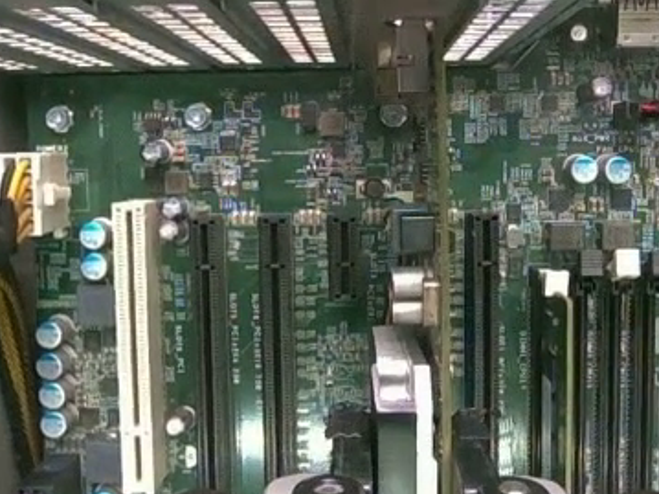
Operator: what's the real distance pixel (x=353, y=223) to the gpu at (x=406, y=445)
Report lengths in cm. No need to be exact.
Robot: 8 cm.
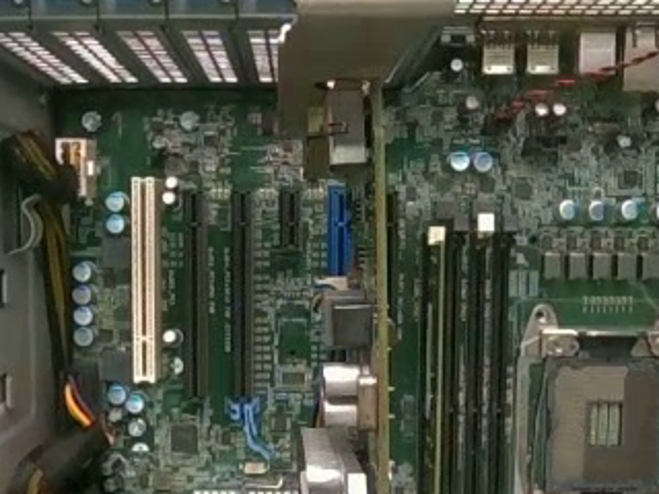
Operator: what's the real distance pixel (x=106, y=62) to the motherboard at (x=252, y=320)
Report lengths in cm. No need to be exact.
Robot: 12 cm.
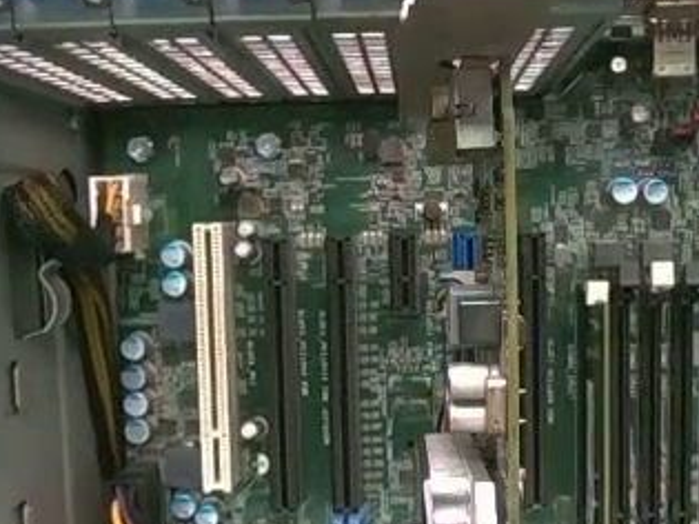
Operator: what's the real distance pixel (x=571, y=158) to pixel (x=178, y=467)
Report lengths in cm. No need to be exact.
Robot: 16 cm.
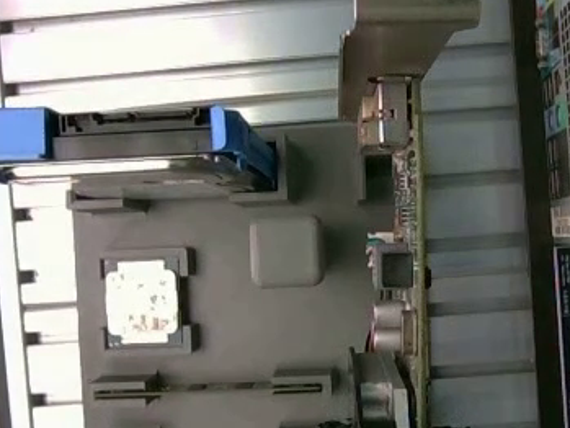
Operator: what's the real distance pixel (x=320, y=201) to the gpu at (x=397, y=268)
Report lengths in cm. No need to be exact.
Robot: 25 cm.
